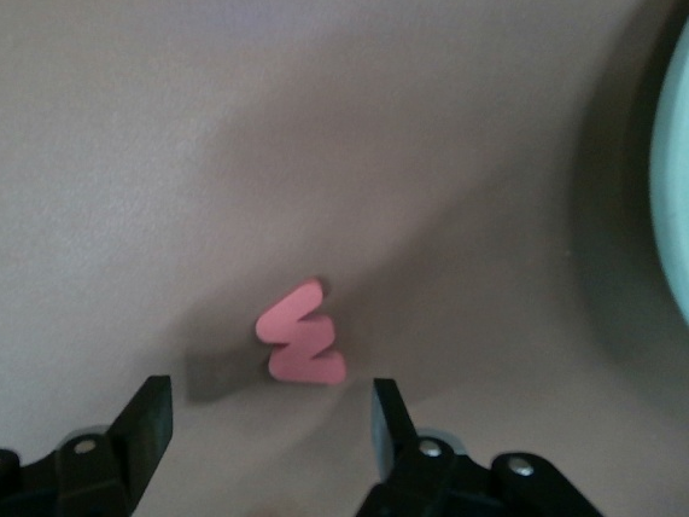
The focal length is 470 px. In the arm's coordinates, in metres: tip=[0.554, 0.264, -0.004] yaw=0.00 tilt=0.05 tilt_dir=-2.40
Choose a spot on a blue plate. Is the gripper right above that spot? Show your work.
Blue plate: at (669, 169)
Spot straight below the gripper: (275, 397)
Error right in the picture ≈ 0.108 m
Error up in the picture ≈ 0.080 m
Picture right, in the arm's axes = (cos(yaw), sin(yaw)) = (cos(0.00), sin(0.00)) = (1.000, 0.000)
Picture up, in the arm's axes = (-sin(yaw), cos(yaw)) = (0.000, 1.000)
Move = error right × picture right + error up × picture up = 0.108 × (1.000, 0.000) + 0.080 × (0.000, 1.000) = (0.108, 0.080) m
Goal = tip + move = (0.554, 0.264) + (0.108, 0.080) = (0.662, 0.344) m
Length of the move = √(0.108² + 0.080²) = 0.134 m
Lined up (within 0.02 m)? 0.134 ≥ 0.02, so no
